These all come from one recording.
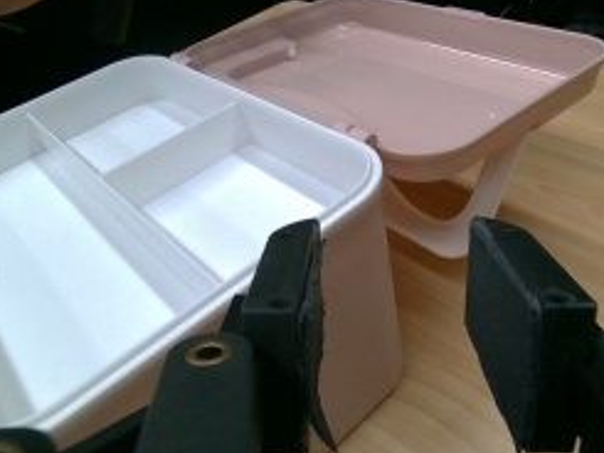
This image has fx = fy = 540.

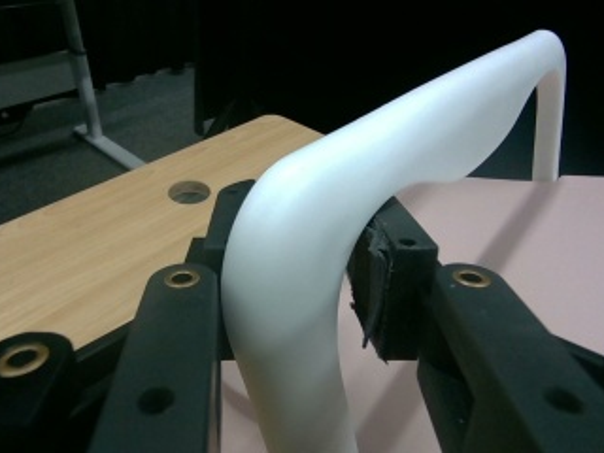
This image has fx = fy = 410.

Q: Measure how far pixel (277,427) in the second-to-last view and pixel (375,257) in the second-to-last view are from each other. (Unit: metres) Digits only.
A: 0.141
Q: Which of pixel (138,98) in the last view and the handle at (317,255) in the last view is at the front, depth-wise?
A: handle at (317,255) in the last view
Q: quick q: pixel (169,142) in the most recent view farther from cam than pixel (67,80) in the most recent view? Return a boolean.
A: True
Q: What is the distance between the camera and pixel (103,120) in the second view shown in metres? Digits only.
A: 1.914
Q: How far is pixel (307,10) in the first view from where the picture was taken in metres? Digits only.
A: 0.394
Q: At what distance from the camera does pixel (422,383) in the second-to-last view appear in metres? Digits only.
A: 0.269
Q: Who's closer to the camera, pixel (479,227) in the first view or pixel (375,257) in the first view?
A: pixel (479,227) in the first view
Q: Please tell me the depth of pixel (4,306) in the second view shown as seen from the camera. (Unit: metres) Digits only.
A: 0.325
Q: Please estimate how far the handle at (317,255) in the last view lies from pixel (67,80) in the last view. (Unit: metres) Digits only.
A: 1.841
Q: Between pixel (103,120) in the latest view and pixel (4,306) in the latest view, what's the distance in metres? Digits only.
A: 1.838
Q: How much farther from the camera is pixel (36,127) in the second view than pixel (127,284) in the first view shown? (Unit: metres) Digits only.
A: 1.596
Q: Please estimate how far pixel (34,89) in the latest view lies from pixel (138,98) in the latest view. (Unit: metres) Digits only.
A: 0.692
